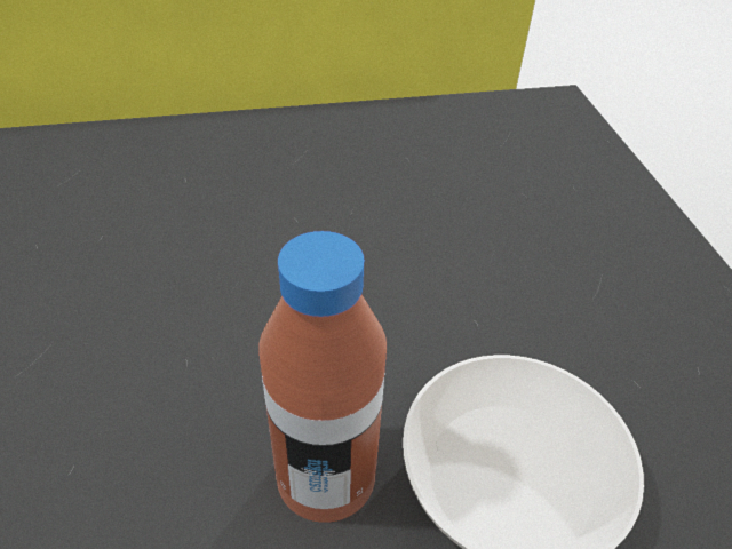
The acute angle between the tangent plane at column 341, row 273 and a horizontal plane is 0 degrees.
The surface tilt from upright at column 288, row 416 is 0 degrees.
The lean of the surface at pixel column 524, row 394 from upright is 35 degrees.
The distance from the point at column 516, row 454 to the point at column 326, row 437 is 0.130 meters.
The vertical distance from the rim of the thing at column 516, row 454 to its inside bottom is 0.026 meters.
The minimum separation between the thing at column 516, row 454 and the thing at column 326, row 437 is 0.012 meters.
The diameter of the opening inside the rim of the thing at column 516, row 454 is 0.112 meters.
